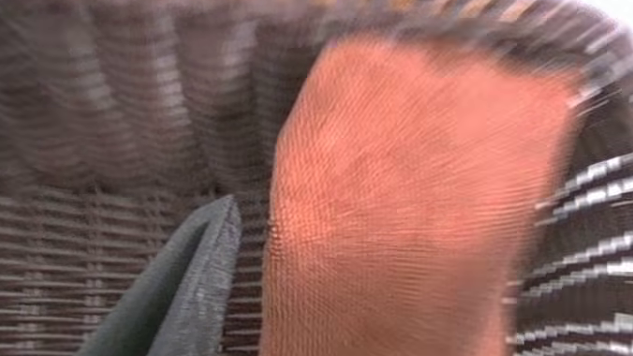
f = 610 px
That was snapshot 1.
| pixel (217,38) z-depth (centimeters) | 17.9 |
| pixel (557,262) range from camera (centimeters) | 19.5 |
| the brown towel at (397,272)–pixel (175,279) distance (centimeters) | 6.0 |
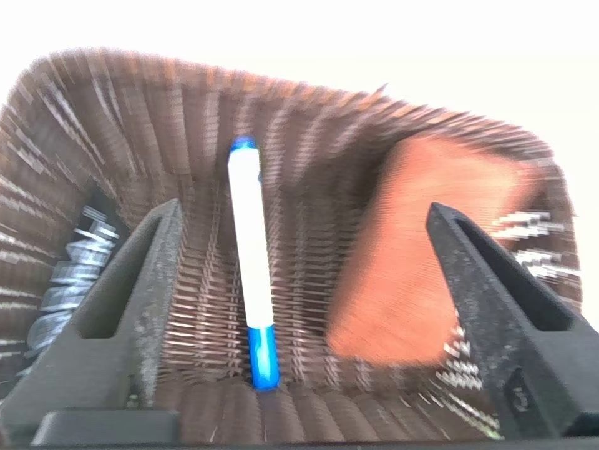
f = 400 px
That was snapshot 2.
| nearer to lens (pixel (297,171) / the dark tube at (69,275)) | dark tube at (69,275) |
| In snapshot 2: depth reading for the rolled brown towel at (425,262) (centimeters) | 21.7 |
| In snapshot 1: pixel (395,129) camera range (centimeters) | 14.3 |
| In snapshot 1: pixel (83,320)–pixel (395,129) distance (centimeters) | 14.8 |
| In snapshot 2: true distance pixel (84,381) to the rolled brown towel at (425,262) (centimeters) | 18.3 |
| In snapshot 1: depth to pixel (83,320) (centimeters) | 22.8 |
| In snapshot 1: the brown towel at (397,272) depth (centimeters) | 14.4 |
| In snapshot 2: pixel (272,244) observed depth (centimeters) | 29.7 |
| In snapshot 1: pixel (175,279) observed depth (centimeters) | 10.2 |
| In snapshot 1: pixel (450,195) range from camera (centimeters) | 14.5 |
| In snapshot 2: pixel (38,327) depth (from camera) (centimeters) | 20.4 |
